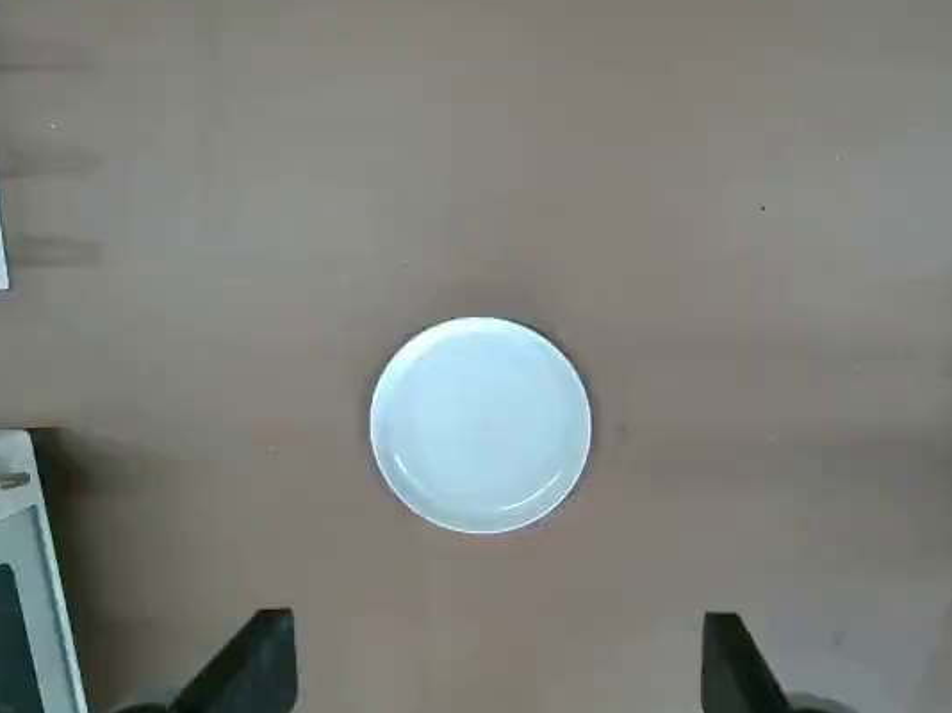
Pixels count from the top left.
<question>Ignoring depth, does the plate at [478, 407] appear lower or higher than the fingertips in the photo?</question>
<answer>higher</answer>
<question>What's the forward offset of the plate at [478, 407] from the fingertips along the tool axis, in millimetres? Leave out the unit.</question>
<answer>430</answer>
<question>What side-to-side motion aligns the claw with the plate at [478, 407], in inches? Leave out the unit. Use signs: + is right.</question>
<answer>-2.0</answer>
